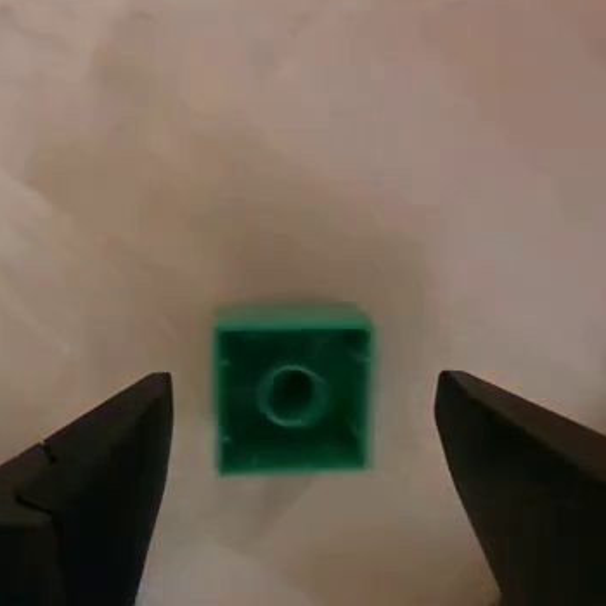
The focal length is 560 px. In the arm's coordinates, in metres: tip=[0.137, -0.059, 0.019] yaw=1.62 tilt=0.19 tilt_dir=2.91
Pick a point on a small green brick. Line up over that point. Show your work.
Small green brick: pixel (293, 393)
Spot straight below the gripper: (294, 371)
Gap right in the picture ≈ 0.000 m
Gap up in the picture ≈ -0.006 m
Picture right, in the arm's axes = (cos(yaw), sin(yaw)) = (cos(1.62), sin(1.62)) = (-0.049, 0.999)
Picture up, in the arm's axes = (-sin(yaw), cos(yaw)) = (-0.999, -0.049)
Move = gap right · picture right + gap up · picture up = 0.000 · (-0.049, 0.999) + (-0.006) · (-0.999, -0.049) = (0.006, 0.000) m
Target = tip + move = (0.137, -0.059) + (0.006, 0.000) = (0.143, -0.059) m
Length of the move = √(0.006² + 0.000²) = 0.006 m
Already lined up (within 0.02 m)? 0.006 < 0.02, so yes
